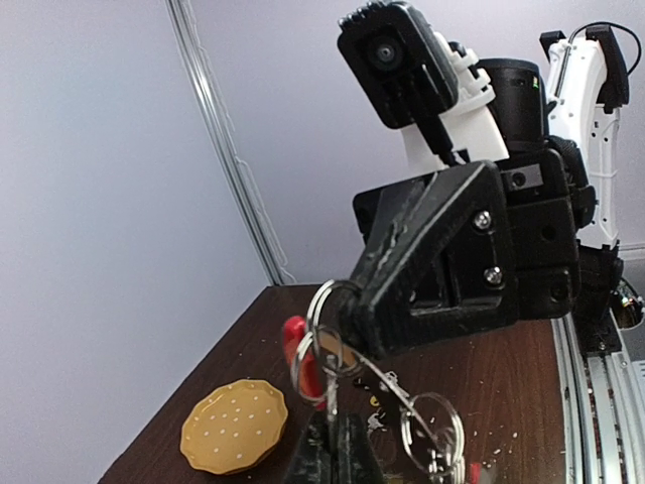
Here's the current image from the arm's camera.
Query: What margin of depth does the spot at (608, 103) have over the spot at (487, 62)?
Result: 0.127 metres.
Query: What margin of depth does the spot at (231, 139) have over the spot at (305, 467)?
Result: 0.759 metres.
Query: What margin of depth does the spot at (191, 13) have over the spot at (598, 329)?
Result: 0.261 metres.
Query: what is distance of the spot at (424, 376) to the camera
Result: 0.491 metres.
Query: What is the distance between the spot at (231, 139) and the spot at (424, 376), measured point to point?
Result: 0.715 metres.
